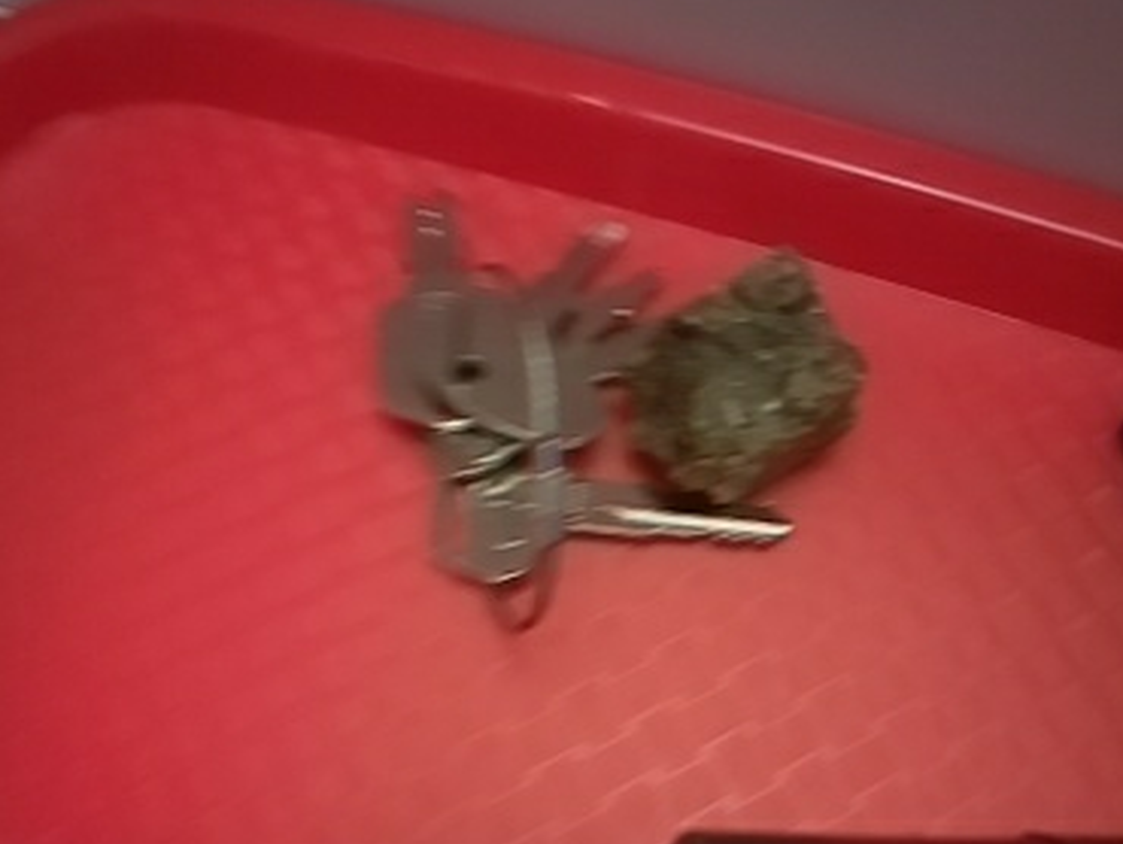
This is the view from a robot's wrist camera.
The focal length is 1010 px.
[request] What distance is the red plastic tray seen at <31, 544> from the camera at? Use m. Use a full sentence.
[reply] The red plastic tray seen at <31, 544> sits 0.163 meters from the camera.
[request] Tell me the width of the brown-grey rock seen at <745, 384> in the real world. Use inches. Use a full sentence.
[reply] The width of the brown-grey rock seen at <745, 384> is 1.3 inches.
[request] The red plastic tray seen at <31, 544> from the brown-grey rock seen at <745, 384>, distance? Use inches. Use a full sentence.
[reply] The real-world distance between the red plastic tray seen at <31, 544> and the brown-grey rock seen at <745, 384> is approximately 4.6 inches.
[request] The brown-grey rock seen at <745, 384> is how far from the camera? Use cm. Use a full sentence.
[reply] The camera is separated from the brown-grey rock seen at <745, 384> by 14.3 centimeters.
